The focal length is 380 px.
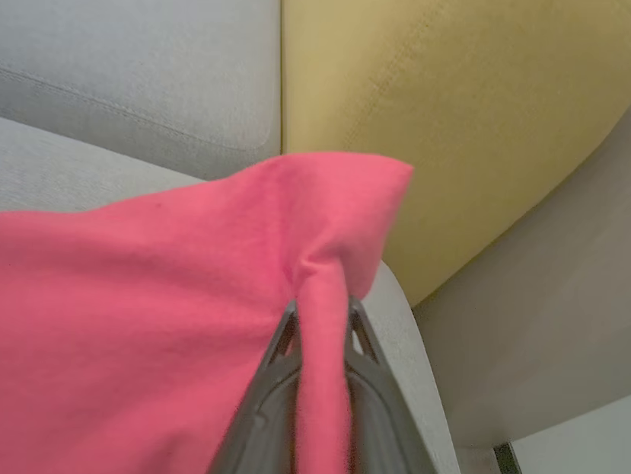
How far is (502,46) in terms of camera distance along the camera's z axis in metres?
0.359

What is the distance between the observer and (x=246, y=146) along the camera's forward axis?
49.9 centimetres

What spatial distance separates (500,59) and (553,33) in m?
0.051

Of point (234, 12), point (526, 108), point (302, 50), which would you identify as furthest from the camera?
point (234, 12)

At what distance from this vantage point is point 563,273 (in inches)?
18.36

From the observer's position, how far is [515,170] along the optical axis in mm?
439

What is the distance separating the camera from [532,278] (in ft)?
1.636

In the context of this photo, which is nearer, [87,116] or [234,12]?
[87,116]

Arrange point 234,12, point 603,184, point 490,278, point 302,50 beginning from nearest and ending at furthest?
point 603,184 → point 490,278 → point 302,50 → point 234,12

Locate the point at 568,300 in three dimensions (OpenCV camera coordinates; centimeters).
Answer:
(31.4, 7.9, 45.2)

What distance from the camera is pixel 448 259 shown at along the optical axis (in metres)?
0.540

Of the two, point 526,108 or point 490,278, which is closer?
point 526,108

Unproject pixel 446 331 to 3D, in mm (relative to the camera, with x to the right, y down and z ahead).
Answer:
(218, 157, 607)

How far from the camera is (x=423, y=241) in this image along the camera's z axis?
0.507 metres

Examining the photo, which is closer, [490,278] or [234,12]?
[490,278]

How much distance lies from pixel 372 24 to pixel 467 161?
0.607ft

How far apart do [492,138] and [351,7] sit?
264mm

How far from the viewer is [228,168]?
1.566 feet

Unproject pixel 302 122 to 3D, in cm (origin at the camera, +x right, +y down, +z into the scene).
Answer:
(-1.9, -16.4, 56.0)

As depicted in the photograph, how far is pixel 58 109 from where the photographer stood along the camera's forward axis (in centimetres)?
40.3

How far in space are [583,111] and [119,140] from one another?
500 millimetres

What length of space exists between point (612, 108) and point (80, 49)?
0.591 metres

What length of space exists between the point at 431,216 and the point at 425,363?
7.90 inches
